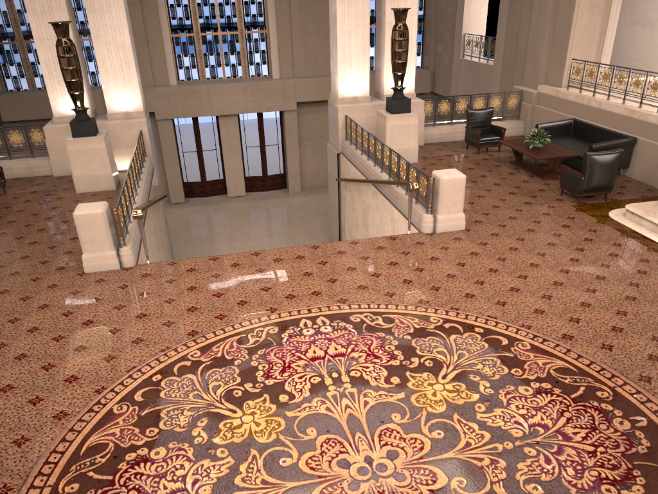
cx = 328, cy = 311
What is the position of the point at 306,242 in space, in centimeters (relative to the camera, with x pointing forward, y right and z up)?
(1578, -64, 193)

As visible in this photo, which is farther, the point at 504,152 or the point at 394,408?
the point at 504,152

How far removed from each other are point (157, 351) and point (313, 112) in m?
15.2

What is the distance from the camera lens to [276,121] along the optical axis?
61.9 ft

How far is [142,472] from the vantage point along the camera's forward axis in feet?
14.0

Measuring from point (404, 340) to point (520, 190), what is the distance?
5.35m

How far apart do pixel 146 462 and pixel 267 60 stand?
16766 millimetres

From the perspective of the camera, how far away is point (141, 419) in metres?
4.82

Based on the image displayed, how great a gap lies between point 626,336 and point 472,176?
5661 millimetres

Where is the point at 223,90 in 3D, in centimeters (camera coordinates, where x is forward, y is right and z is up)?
(1754, -325, 686)

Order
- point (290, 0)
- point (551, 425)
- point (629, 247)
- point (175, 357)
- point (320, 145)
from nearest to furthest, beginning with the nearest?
point (551, 425) < point (175, 357) < point (629, 247) < point (290, 0) < point (320, 145)

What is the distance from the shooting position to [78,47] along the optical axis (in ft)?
36.1

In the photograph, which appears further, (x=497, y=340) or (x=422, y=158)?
(x=422, y=158)

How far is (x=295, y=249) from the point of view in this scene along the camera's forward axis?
788 cm

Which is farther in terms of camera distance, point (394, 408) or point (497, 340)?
point (497, 340)

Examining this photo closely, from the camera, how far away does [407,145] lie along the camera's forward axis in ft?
37.3

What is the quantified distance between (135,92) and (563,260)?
28.8 ft

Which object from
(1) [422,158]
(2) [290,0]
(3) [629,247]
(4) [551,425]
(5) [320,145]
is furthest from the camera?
(5) [320,145]

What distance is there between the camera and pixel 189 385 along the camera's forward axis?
5.22m

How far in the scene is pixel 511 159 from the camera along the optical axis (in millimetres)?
11594

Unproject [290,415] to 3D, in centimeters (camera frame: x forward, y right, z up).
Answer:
(481, -32, -88)

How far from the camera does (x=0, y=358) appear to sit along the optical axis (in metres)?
5.68

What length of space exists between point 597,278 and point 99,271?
6.27m
